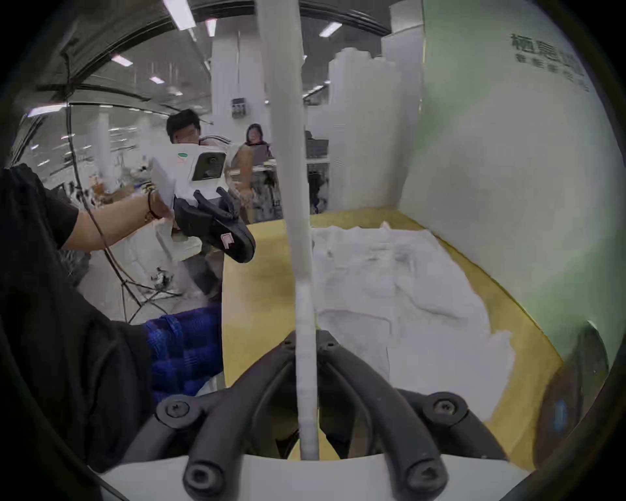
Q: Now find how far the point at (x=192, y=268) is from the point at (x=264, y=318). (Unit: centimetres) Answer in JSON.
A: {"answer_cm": 93.3}
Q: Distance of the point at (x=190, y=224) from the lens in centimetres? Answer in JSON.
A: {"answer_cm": 17.6}
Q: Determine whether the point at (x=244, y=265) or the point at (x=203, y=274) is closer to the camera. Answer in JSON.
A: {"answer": "point at (x=244, y=265)"}
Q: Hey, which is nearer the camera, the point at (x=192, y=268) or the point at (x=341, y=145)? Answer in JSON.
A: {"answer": "point at (x=341, y=145)"}
